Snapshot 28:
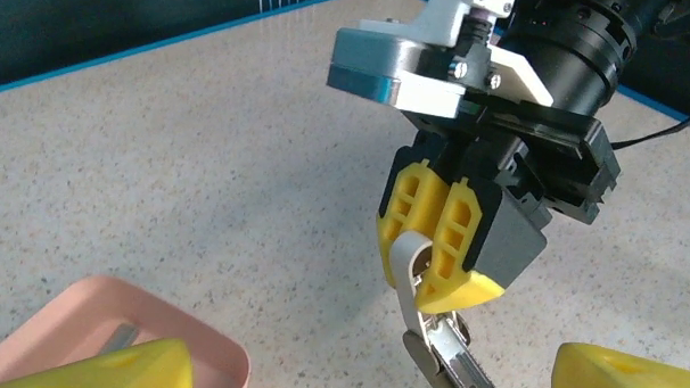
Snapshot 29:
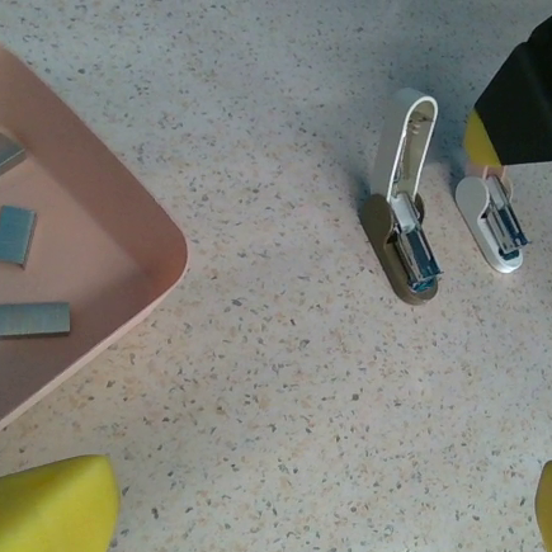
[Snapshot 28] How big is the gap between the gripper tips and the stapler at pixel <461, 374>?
The gap is 16.1 cm.
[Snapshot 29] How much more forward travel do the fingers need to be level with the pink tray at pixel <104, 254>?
Around 13.4 cm forward.
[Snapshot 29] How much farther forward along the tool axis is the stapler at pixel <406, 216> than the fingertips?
19.9 cm or so.
